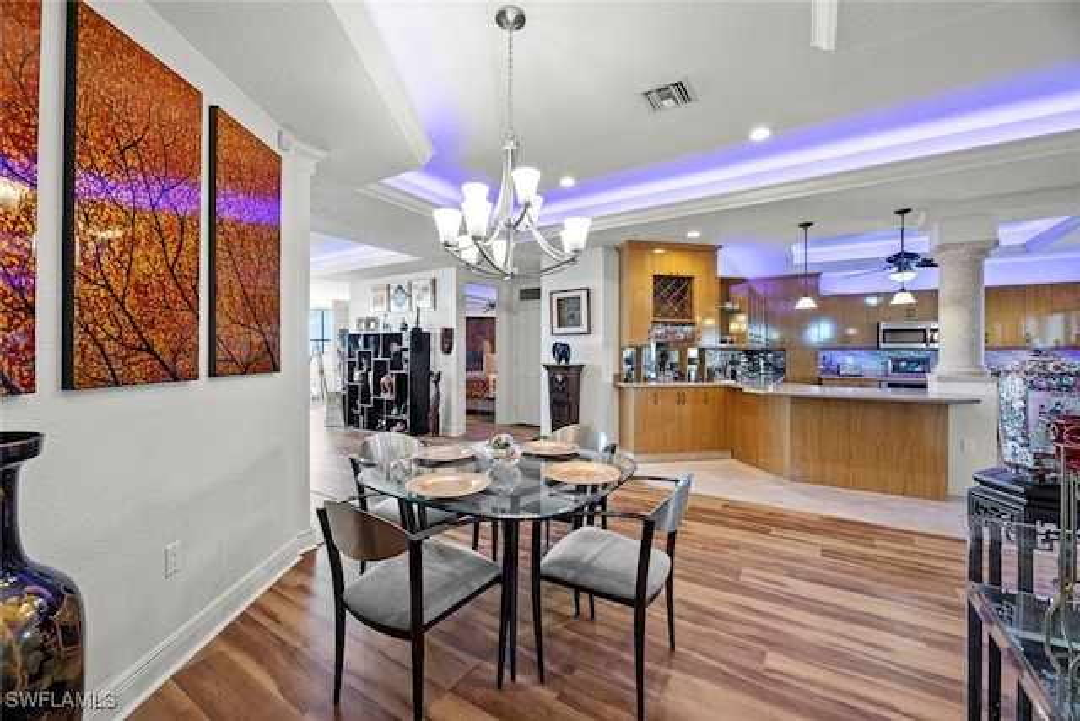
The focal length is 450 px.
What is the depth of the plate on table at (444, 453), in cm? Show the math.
Endpoints: (415, 456), (474, 452)
True size ≈ 31.5 cm
Size in pixels = sqrt((474 - 415)^2 + (456 - 452)^2) = 59 px
Depth = focal length * true size / size in pixels = 450 * 31.5 / 59 = 240.3 cm
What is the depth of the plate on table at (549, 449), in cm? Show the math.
Endpoints: (521, 446), (578, 450)
True size ≈ 31.1 cm
Size in pixels = sqrt((578 - 521)^2 + (450 - 446)^2) = 57 px
Depth = focal length * true size / size in pixels = 450 * 31.1 / 57 = 245.5 cm
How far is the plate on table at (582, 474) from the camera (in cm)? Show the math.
Endpoints: (544, 472), (620, 472)
True size ≈ 33.8 cm
Size in pixels = 620 - 544 = 76 px
Depth = focal length * true size / size in pixels = 450 * 33.8 / 76 = 200.1 cm
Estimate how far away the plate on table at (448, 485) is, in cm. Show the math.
Endpoints: (405, 484), (491, 483)
True size ≈ 35.1 cm
Size in pixels = sqrt((491 - 405)^2 + (484 - 483)^2) = 86 px
Depth = focal length * true size / size in pixels = 450 * 35.1 / 86 = 183.7 cm
